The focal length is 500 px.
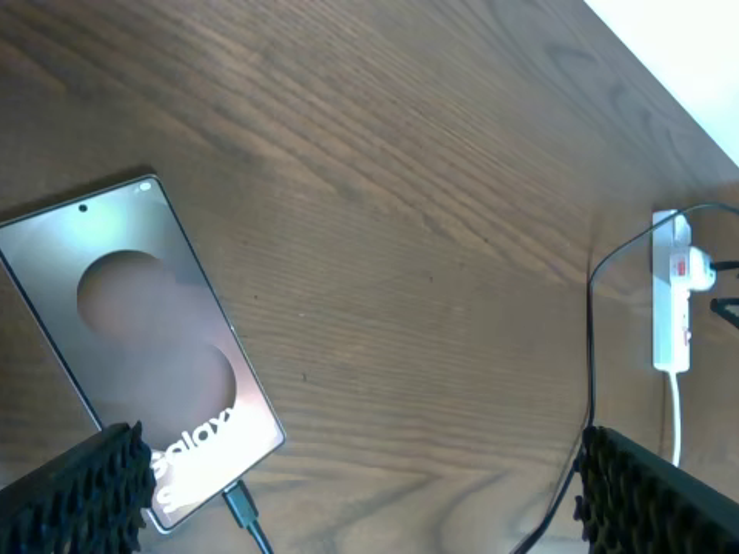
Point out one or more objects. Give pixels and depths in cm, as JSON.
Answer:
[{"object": "phone", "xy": [134, 347], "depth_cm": 24.1}]

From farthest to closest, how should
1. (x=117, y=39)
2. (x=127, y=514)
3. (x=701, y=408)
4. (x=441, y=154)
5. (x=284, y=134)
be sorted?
(x=701, y=408) → (x=441, y=154) → (x=284, y=134) → (x=117, y=39) → (x=127, y=514)

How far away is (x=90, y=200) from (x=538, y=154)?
40.7cm

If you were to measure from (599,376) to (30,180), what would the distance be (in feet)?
1.722

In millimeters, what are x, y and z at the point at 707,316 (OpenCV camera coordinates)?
(523, 61, 761)

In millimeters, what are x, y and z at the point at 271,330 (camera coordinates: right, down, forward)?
(-57, 31, 294)

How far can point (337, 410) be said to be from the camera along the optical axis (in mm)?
318

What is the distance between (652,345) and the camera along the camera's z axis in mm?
622

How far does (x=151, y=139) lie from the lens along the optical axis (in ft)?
0.857

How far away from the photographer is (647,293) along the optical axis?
2.059 feet

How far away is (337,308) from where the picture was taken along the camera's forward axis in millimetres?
326

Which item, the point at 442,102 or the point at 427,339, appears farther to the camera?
the point at 442,102

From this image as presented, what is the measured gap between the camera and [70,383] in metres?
0.227

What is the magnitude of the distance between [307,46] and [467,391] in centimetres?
27.8

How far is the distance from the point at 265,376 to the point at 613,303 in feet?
1.443

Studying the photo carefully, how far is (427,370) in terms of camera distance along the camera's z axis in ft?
1.216

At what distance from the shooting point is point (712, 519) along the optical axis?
6.1 centimetres

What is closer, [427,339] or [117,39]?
[117,39]
